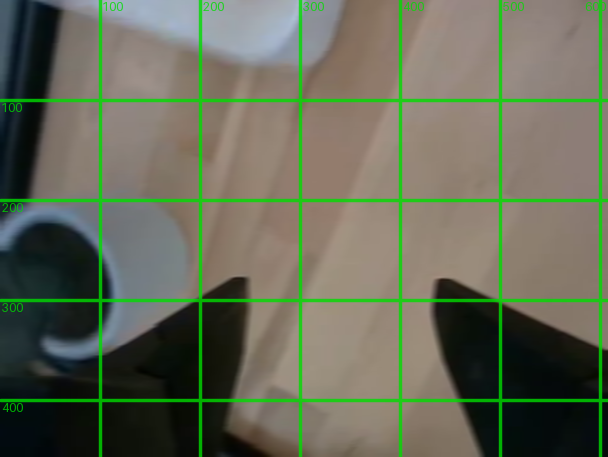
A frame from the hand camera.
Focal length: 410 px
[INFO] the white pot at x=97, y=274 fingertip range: 18.5 cm
